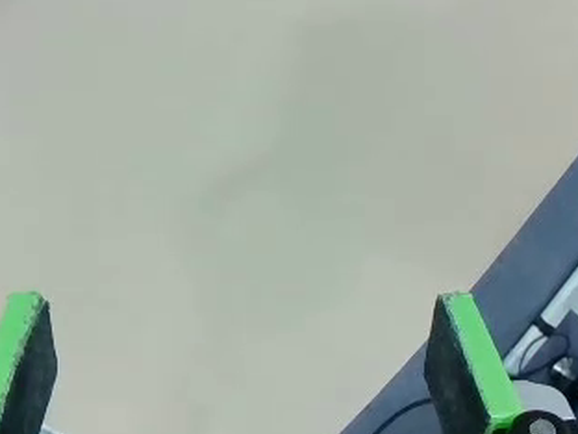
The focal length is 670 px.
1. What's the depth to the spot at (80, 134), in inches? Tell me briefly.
Seen from the camera, the spot at (80, 134) lies at a depth of 13.5 inches.
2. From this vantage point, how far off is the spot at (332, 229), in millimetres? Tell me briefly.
Relative to the camera, the spot at (332, 229) sits at a depth of 389 millimetres.
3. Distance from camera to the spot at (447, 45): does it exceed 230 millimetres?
yes
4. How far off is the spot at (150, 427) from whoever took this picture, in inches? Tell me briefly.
The spot at (150, 427) appears at a camera distance of 16.5 inches.
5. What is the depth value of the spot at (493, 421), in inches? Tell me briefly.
The spot at (493, 421) appears at a camera distance of 3.9 inches.
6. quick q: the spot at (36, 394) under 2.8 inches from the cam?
no
